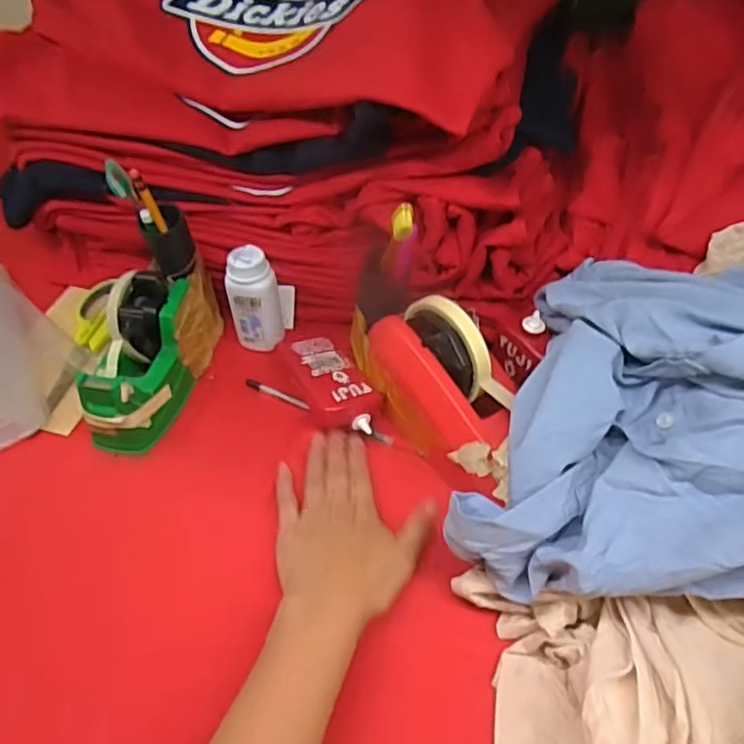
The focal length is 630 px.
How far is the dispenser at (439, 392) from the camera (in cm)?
49.2
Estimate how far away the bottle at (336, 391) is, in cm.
53.7
